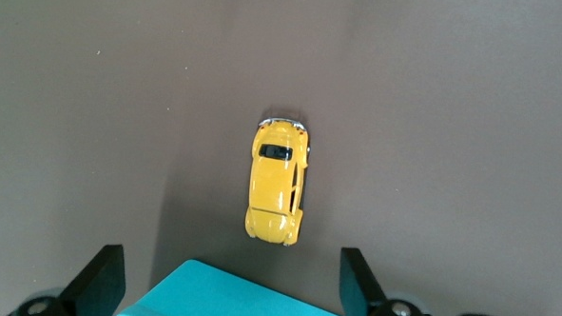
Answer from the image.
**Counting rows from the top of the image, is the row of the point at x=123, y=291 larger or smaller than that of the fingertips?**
larger

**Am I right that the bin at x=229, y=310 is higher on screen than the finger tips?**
no

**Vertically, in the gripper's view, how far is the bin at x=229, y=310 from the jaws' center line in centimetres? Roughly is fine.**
down: 11

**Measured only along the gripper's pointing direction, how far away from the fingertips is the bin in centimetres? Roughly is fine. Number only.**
12

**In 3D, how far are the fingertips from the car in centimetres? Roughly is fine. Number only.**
13

